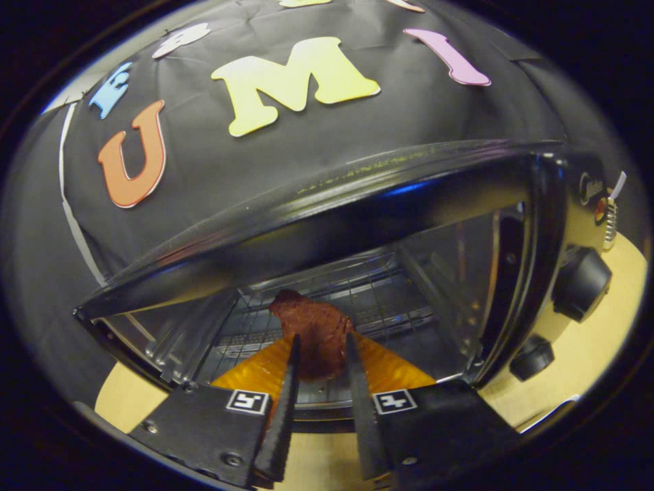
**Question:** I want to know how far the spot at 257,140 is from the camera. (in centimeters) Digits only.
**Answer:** 39.7

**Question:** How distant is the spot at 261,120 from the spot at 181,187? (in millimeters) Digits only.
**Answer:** 261

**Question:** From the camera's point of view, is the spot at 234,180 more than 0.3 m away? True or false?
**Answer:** True.

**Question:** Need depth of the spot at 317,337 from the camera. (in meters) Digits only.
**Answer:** 0.130

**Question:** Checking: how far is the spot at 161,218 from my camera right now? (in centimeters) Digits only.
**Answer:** 44.4

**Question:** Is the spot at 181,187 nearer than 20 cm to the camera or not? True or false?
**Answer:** False.

